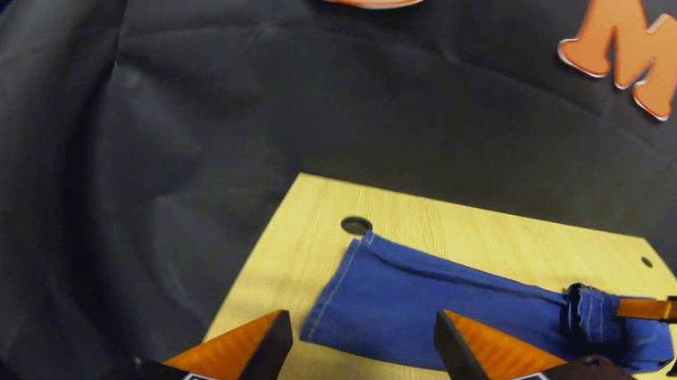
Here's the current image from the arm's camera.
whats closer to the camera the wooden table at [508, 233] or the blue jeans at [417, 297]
The blue jeans
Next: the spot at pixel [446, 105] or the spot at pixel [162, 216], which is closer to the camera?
The spot at pixel [446, 105]
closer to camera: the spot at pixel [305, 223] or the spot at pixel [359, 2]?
The spot at pixel [359, 2]
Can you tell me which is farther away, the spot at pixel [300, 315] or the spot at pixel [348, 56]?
The spot at pixel [348, 56]
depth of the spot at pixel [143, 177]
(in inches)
18.2 inches
